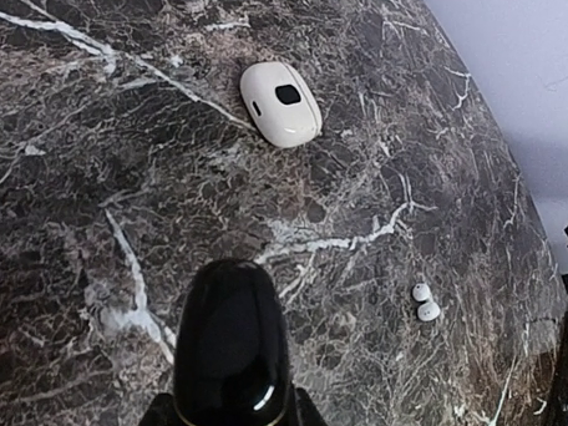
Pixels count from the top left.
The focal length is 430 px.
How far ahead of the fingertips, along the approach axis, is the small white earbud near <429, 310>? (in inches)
~5.5 in
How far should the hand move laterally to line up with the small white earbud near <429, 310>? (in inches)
right by 5.4 in
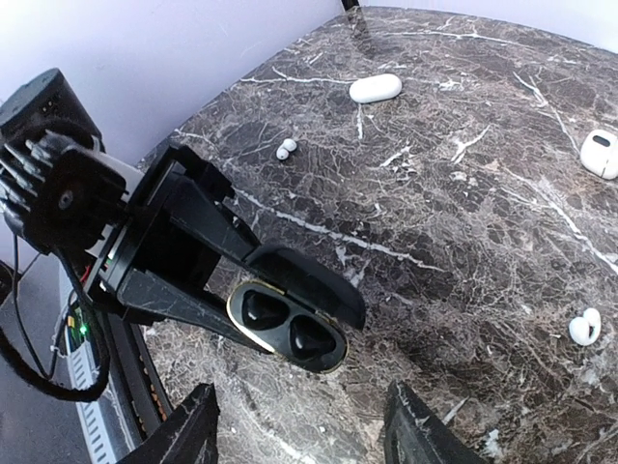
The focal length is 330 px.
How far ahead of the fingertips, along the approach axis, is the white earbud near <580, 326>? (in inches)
~2.1 in
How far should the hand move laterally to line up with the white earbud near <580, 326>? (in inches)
right by 7.3 in
